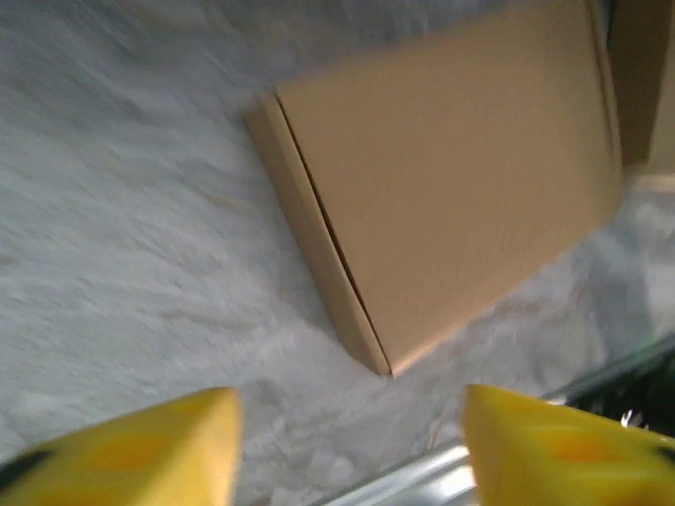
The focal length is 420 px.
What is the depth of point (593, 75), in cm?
23.8
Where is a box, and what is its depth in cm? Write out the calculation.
Position in the image: (454, 179)
Edge pixels: (413, 43), (516, 285)
Apparent span = sqrt((516 - 413)^2 + (285 - 43)^2) = 263 px
Physical span ≈ 13.7 cm
Distance = focal length * physical span / apparent span = 420 * 13.7 / 263 = 21.9 cm
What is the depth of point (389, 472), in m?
0.267
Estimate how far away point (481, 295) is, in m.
0.220
